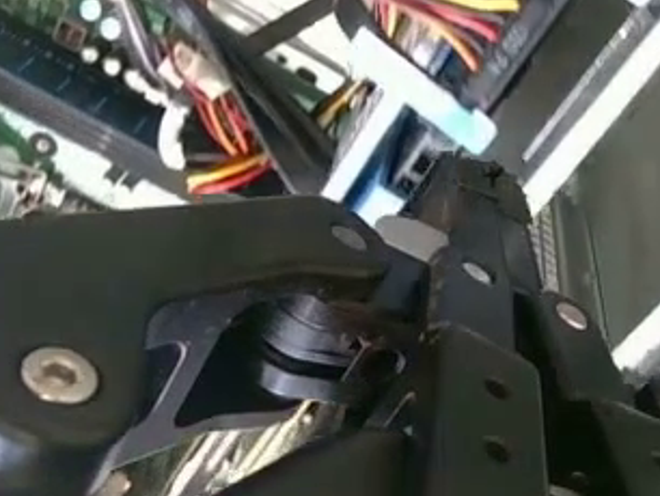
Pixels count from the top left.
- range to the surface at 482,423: 3.2 in
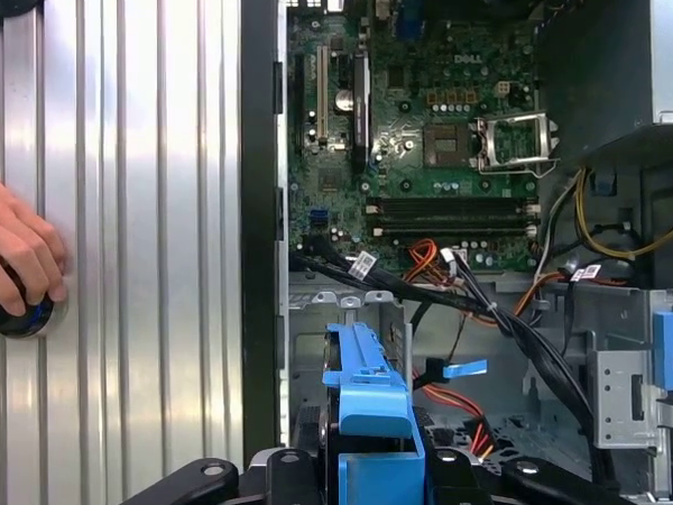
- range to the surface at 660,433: 10.9 in
